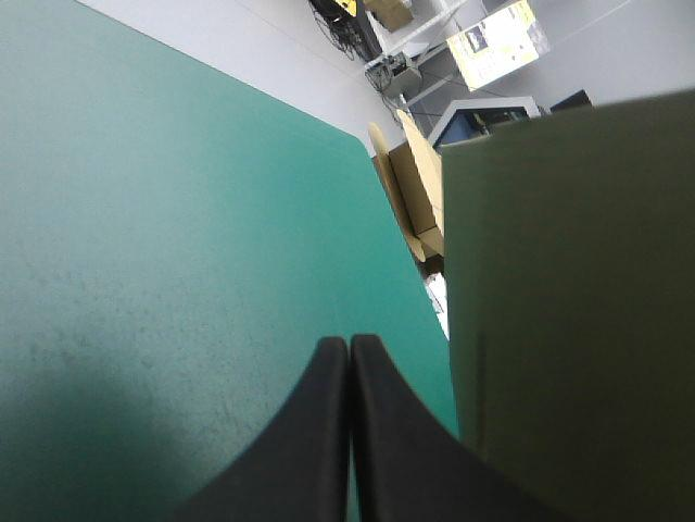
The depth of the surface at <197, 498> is 0.063 m.
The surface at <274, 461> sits 0.071 m from the camera.
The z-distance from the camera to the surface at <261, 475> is 0.068 m.
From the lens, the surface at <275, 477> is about 0.067 m away.
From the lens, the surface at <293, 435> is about 0.078 m away.
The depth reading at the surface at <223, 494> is 0.064 m.
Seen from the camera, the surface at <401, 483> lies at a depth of 0.065 m.
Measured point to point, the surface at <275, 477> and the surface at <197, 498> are 0.010 m apart.
